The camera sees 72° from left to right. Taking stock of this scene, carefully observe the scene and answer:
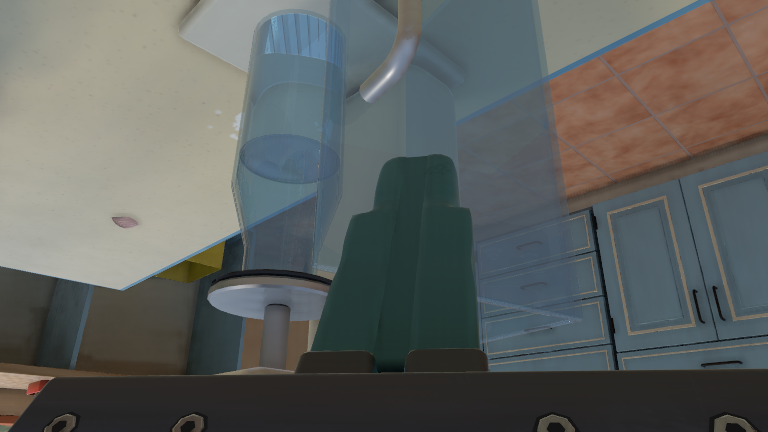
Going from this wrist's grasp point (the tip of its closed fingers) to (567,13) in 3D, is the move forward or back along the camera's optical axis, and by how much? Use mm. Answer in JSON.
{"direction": "forward", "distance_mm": 254}

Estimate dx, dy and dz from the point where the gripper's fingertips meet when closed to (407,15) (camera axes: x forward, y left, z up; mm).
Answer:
(23, 3, 62)

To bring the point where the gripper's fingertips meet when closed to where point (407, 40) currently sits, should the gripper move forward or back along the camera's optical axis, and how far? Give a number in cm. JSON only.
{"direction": "forward", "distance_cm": 2.1}

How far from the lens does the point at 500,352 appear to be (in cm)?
236.5

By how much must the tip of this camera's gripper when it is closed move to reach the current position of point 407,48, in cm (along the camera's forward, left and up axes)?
(2.2, 0.3, 5.0)

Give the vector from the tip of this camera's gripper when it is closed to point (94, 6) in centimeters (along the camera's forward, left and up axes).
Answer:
(25.2, 23.3, 15.5)

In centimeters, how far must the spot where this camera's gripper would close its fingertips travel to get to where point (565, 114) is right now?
181.5

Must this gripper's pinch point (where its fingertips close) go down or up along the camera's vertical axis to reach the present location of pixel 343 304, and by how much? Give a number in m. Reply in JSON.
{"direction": "down", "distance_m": 0.021}

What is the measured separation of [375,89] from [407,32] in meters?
0.023

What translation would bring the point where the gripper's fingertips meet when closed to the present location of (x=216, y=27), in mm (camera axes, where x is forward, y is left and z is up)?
(251, 139, 139)

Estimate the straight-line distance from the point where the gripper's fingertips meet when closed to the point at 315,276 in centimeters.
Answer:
16.9

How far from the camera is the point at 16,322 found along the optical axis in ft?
7.157

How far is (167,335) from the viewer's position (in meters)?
2.605

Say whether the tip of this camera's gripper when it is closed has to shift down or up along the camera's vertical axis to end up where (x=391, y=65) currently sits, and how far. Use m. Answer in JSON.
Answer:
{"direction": "up", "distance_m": 0.046}

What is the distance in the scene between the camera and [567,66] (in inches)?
18.29

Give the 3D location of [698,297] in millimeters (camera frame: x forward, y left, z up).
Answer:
(1869, -1109, -287)

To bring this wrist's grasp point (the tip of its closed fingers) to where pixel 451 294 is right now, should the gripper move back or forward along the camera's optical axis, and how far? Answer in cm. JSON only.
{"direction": "back", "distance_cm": 6.0}

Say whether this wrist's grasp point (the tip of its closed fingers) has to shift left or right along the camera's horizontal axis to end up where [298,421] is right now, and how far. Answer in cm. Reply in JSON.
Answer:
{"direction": "left", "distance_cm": 2.1}
